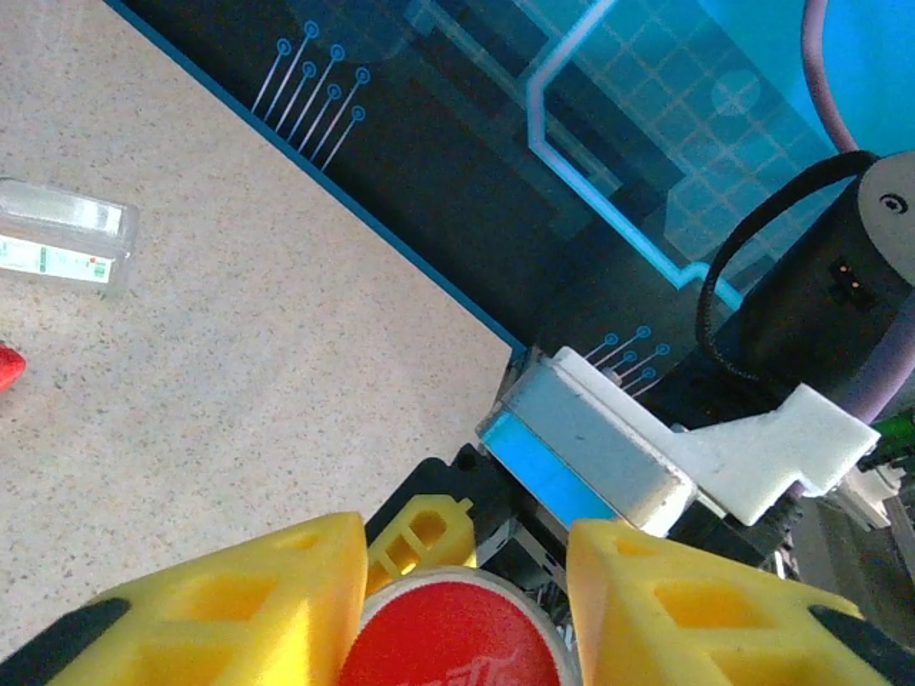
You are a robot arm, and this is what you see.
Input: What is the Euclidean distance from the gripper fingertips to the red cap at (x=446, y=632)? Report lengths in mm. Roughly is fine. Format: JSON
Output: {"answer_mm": 13}
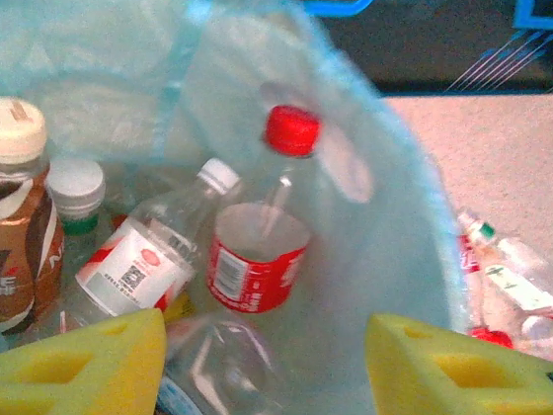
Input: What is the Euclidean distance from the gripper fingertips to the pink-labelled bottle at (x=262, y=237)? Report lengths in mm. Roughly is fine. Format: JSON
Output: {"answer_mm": 147}
